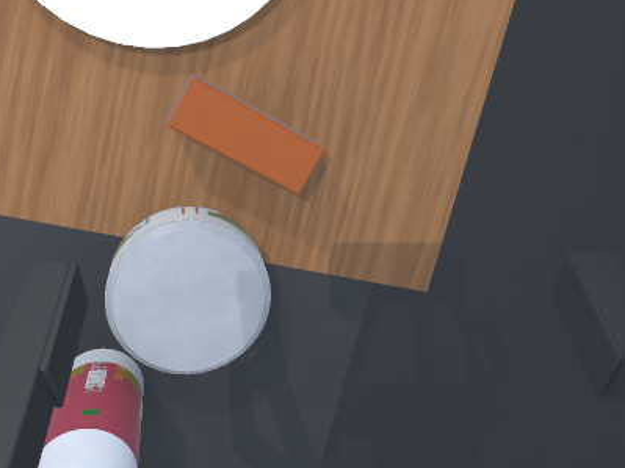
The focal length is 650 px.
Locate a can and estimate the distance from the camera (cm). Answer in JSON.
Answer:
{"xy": [187, 291], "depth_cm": 33.0}

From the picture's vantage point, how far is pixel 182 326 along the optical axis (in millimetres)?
335

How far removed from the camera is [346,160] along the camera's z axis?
364 millimetres

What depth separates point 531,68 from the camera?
3.366ft

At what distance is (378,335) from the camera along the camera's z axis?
1111 mm

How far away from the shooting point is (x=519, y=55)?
1015mm

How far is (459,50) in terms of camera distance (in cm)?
35.8

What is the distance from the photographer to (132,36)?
1.004 feet

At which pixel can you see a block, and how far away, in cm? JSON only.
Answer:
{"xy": [245, 133], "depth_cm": 30.8}
